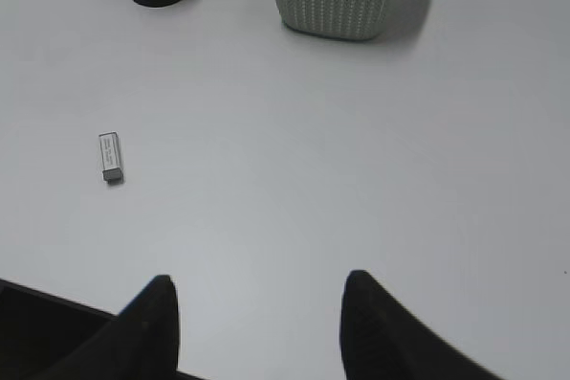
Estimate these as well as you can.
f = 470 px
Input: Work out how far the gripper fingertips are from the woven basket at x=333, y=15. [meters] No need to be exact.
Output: ~0.45 m
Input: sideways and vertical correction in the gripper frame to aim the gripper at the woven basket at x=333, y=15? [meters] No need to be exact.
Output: right by 0.08 m and up by 0.06 m
